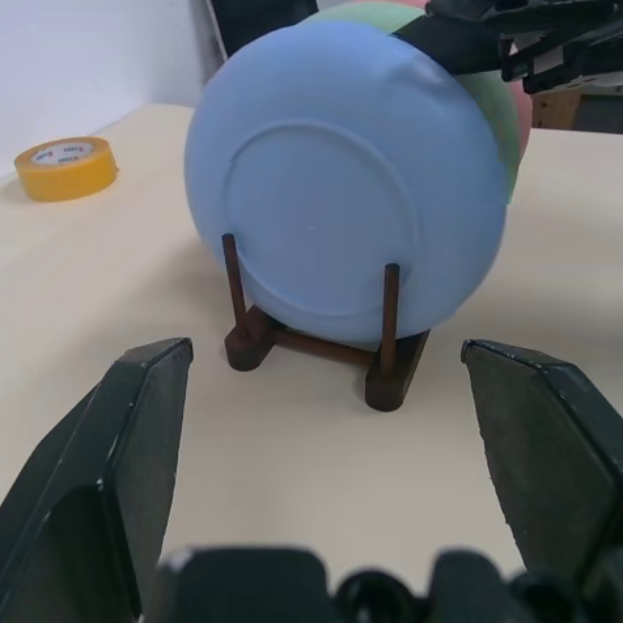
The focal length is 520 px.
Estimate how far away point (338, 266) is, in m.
0.26
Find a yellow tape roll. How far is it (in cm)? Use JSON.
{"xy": [66, 168], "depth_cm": 54.7}
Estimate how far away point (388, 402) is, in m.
0.29
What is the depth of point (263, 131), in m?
0.23
